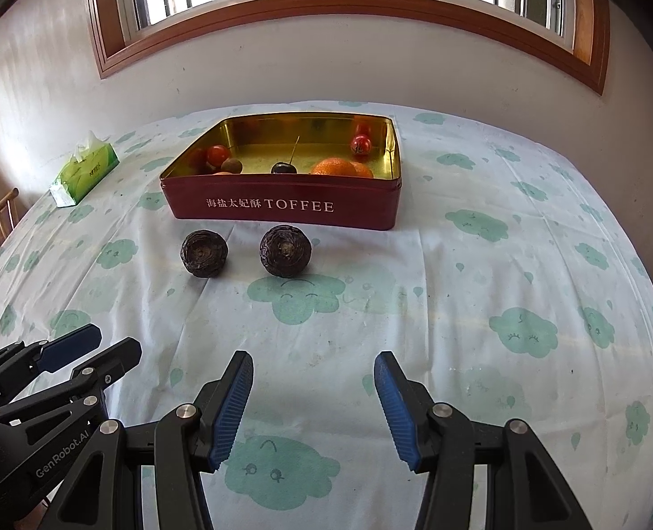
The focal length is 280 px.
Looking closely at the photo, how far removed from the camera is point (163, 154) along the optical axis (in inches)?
15.71

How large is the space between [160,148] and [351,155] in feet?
1.22

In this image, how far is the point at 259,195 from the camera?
23.1 centimetres

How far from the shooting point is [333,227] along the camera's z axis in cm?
24.4

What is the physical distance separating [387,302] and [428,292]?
34 mm

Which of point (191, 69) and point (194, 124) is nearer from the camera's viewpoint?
point (194, 124)

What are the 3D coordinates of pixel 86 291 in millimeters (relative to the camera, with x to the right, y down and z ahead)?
(-247, 21, 202)

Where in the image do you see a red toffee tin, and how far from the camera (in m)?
[288,207], 0.238 m

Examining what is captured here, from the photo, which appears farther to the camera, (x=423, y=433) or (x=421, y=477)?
(x=421, y=477)

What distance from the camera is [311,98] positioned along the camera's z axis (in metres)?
0.62

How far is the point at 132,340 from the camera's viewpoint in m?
0.13

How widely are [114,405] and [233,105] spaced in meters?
0.76

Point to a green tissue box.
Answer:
[85, 171]

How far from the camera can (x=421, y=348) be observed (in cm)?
16.6

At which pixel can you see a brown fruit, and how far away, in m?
(231,165), 0.297 m

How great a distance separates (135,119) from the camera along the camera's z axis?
26.96 inches

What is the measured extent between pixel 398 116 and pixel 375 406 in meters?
0.49

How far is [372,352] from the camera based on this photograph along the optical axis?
0.17 meters

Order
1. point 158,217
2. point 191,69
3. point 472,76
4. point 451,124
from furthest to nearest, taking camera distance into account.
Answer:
1. point 191,69
2. point 472,76
3. point 451,124
4. point 158,217

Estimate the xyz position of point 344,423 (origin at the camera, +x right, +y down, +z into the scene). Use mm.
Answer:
(11, 89, 136)

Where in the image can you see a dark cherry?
(284, 167)
